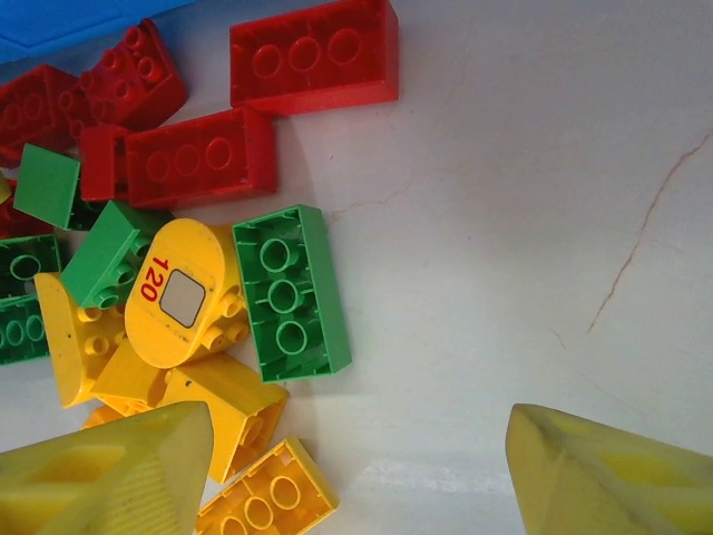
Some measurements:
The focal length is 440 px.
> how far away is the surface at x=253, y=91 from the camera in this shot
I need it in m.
0.169
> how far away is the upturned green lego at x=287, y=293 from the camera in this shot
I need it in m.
0.174
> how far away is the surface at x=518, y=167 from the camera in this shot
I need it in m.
0.155
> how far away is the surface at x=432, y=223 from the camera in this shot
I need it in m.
0.167
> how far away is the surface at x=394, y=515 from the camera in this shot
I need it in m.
0.175
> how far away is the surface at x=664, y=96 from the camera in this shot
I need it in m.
0.139
